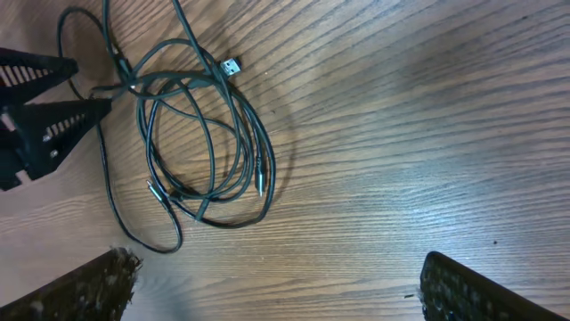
(1) Tell me how much farther the gripper must advance to line up with the silver plug located at (230,65). (Unit: centimetres)
Solution: roughly 16.7 centimetres
(2) How much should the claw move across and up or down to aim at the silver plug located at (230,65)? (Unit: centimetres)
Solution: left 4.3 centimetres, then up 4.4 centimetres
